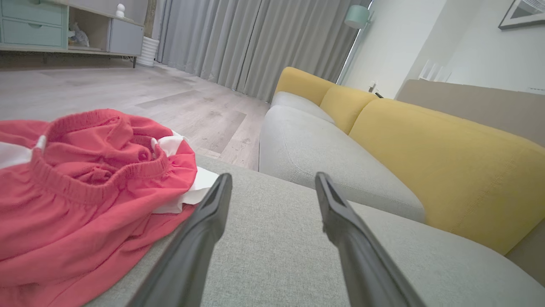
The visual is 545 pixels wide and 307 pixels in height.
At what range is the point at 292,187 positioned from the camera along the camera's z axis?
43.2 cm

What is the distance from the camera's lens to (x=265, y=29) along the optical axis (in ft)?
10.502

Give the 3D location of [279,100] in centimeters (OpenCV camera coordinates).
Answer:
(6.2, -61.2, 201.1)

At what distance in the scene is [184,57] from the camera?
3331 millimetres

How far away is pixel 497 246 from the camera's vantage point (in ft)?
2.267

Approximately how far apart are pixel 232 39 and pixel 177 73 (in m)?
1.013

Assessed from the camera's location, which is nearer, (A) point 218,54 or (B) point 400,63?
(B) point 400,63

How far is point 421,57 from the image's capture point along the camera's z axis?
1625 millimetres

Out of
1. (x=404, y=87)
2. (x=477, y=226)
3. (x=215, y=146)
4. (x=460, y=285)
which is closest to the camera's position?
(x=460, y=285)

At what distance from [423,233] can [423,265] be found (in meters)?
0.155

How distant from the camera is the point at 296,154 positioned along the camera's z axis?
718 millimetres

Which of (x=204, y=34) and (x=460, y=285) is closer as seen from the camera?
(x=460, y=285)

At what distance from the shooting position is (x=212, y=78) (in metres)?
3.464

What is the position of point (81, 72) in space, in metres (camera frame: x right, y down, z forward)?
(-1.600, -0.770, 1.670)

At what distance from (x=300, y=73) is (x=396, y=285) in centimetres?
298.1

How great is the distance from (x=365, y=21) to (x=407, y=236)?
321.9cm

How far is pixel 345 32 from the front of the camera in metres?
3.225

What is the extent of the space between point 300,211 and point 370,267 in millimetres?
288

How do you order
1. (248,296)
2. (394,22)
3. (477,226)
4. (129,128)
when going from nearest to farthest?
(248,296), (129,128), (477,226), (394,22)

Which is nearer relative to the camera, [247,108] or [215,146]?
[215,146]

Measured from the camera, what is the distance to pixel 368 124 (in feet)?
4.733

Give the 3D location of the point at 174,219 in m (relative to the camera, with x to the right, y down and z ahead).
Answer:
(-0.103, 0.059, 0.219)

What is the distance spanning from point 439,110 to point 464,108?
17.1cm
